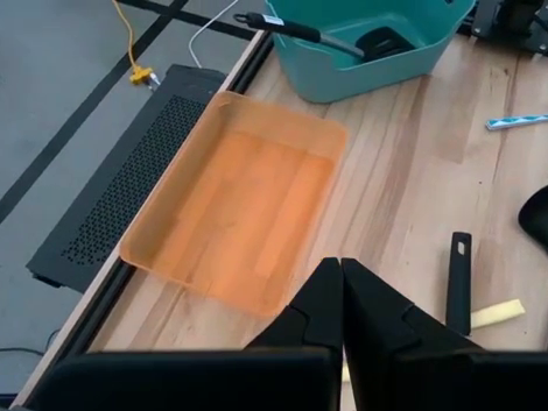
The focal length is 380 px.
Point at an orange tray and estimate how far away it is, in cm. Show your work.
Pixel: (240, 204)
Opposite edges: (195, 291), (276, 105)
Apparent span = √((276 - 195)² + (291 - 105)²) = 203 px
Physical span ≈ 26.0 cm
Depth = focal length · physical span / apparent span = 380 · 26.0 / 203 = 48.7 cm
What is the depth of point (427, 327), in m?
0.065
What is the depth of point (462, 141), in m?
0.552
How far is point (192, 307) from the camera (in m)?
0.440
